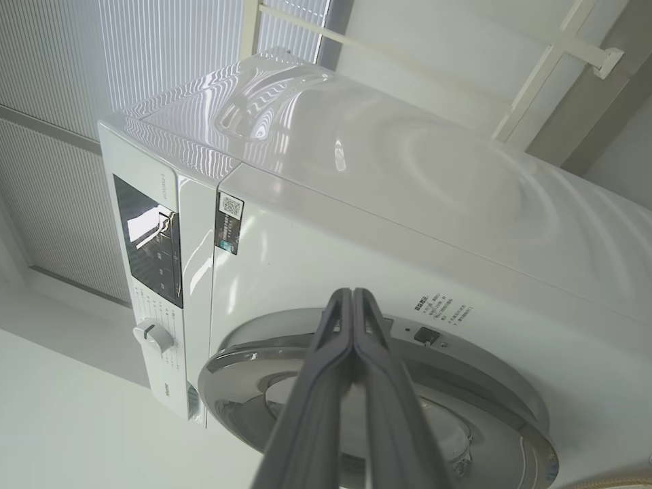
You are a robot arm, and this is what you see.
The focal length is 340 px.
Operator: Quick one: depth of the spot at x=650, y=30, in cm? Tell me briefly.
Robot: It's about 77.6 cm away.
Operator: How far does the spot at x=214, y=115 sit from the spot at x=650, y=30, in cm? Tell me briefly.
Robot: 108.0 cm
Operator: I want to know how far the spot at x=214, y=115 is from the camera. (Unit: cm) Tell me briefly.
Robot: About 35.1 cm from the camera.
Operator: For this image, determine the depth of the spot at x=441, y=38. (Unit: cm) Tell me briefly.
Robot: Around 102.4 cm.
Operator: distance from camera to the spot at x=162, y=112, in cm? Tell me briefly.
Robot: About 33.1 cm from the camera.
